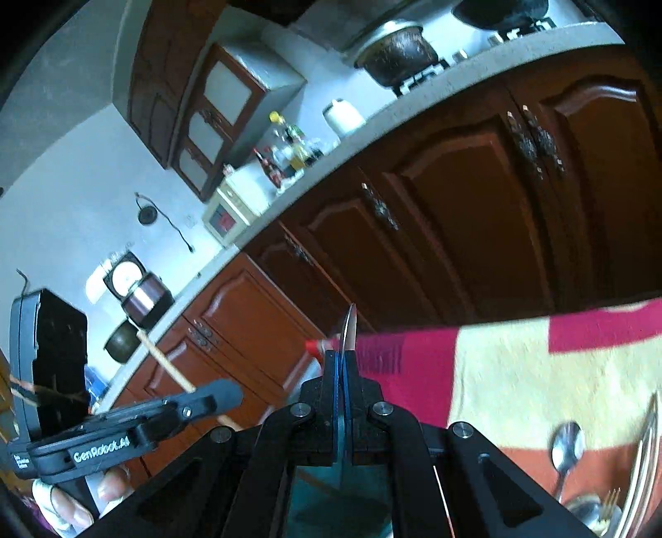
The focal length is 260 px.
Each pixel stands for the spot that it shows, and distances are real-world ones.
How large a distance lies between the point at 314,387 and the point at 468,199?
55.2cm

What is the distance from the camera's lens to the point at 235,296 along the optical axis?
112.3 centimetres

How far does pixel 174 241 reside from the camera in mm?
1406

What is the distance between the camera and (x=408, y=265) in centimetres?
72.8

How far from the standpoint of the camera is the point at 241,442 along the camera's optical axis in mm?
64

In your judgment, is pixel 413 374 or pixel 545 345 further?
pixel 413 374

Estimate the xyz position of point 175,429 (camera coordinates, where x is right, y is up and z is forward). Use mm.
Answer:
(-78, -67, 96)

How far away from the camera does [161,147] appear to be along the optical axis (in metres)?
1.22

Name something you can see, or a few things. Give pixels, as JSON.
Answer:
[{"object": "stick", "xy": [165, 360]}, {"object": "metal spoon", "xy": [350, 326]}, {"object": "teal cup", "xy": [339, 497]}]

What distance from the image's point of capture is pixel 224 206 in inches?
49.87

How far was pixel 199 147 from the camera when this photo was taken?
3.804ft

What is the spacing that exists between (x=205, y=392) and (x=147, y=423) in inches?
1.93

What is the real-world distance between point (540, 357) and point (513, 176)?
415 mm

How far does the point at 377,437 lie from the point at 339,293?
3.101 ft

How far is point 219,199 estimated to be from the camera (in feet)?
4.08

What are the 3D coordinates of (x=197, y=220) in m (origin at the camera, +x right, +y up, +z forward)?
(-0.928, 0.506, 1.520)

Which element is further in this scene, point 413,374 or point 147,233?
point 147,233

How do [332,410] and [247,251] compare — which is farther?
[247,251]
